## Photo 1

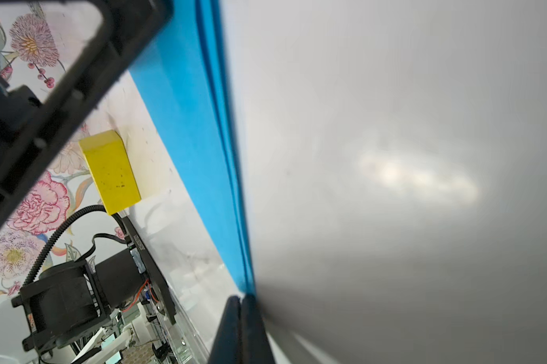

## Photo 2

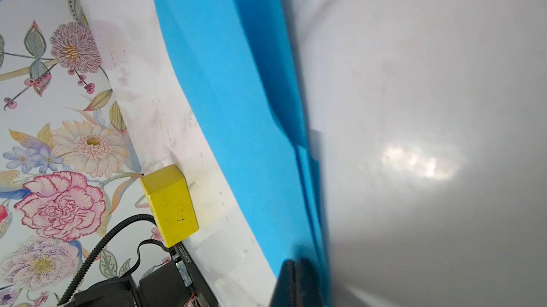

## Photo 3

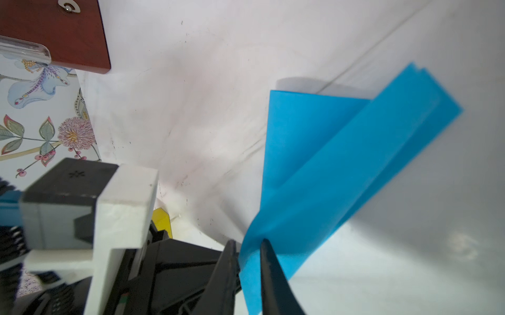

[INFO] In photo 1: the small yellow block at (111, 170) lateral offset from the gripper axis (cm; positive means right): -10.2
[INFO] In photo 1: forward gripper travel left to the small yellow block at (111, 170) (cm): 12.9
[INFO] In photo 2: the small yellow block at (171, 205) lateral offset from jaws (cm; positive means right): -10.3
